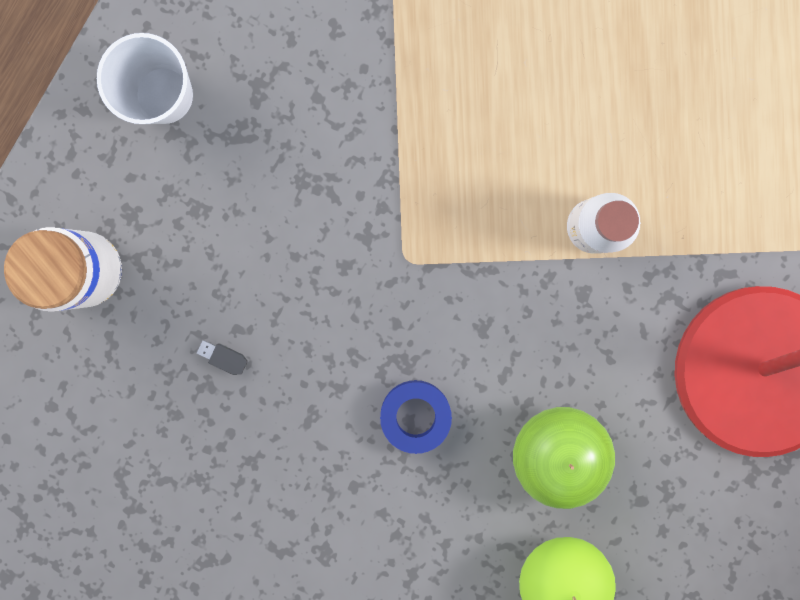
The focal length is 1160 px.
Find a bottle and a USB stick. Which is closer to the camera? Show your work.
Bottle: pixel (603, 223), depth ≈ 84.7 cm
USB stick: pixel (223, 357), depth ≈ 94.7 cm
Comparison: 84.7 < 94.7
Closer to the camera: bottle
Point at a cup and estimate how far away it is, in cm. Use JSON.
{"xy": [144, 80], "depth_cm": 94.6}
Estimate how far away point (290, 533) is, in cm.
96.1
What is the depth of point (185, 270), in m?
0.955
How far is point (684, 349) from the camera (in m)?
0.941
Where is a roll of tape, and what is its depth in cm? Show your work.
Location: (409, 439)
Edge pixels: (390, 391), (441, 442)
Apparent span = sqrt((441 - 390)^2 + (442 - 391)^2) = 72 px
Actual span ≈ 5.8 cm
Depth = focal length * actual span / apparent span = 1160 * 5.8 / 72 = 93.4 cm
